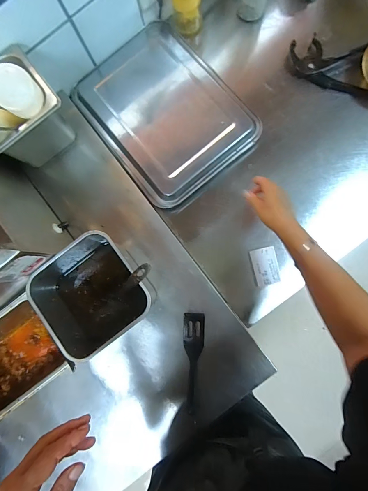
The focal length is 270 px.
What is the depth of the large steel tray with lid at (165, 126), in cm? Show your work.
Edges: (117, 50), (216, 175)
True size ~ 36.9 cm
Size in the image = sqrt((216 - 117)**2 + (175 - 50)**2) = 159 px
Distance from the camera = focal length * true size / size in the image = 270 * 36.9 / 159 = 62.7 cm
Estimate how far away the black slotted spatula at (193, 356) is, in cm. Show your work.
Edges: (194, 312), (191, 415)
True size ~ 20.9 cm
Size in the image = sqrt((194 - 191)**2 + (415 - 312)**2) = 103 px
Distance from the camera = focal length * true size / size in the image = 270 * 20.9 / 103 = 54.8 cm
